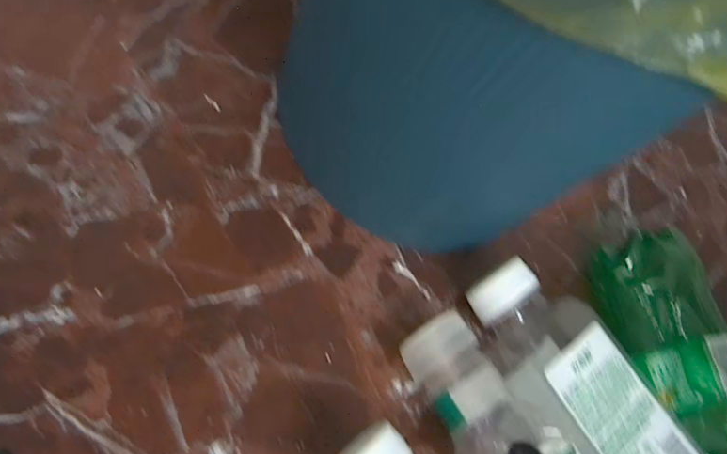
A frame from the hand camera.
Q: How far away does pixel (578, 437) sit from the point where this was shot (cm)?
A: About 38.2 centimeters from the camera.
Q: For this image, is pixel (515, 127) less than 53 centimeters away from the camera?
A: yes
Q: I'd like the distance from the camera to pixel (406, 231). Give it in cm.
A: It's about 41.4 centimeters away.
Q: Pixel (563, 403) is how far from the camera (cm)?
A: Depth: 38.4 centimeters.
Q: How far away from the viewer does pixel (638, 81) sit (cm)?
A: Maybe 26.4 centimeters.
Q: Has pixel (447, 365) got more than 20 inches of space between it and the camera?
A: no
